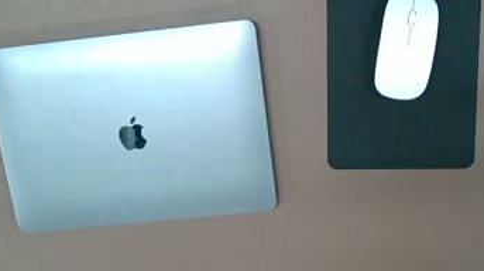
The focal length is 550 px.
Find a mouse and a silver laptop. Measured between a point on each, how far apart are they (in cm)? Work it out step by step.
Mouse: at (407, 47), depth ≈ 56.7 cm
Silver laptop: at (140, 127), depth ≈ 60.7 cm
Gap in the image plane ≈ 30.0 cm
Depth gap = 60.7 − 56.7 = 4.0 cm
Total distance = √(gap in the image plane² + depth gap²) = √(30.0² + 4.0²) = 30.3 cm
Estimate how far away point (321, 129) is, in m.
0.613
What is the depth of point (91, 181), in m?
0.622
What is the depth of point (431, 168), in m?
0.619
